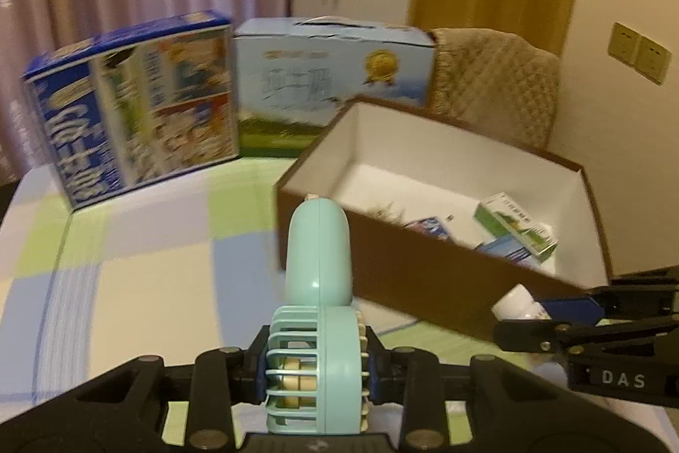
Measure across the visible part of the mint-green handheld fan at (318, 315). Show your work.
Real size ≈ 3.0 cm
Edge pixels: (273, 315), (359, 316)
Size in the image = √((359 - 273)² + (316 - 315)²) = 86 px
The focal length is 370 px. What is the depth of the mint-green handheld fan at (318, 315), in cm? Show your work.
Distance from the camera = focal length · real size / size in the image = 370 · 3.0 / 86 = 12.9 cm
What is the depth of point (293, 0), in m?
1.134
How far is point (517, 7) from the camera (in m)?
0.604
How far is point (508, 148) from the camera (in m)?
0.441
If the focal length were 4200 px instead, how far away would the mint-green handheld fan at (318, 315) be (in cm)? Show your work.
Distance from the camera = focal length · real size / size in the image = 4200 · 3.0 / 86 = 146.5 cm
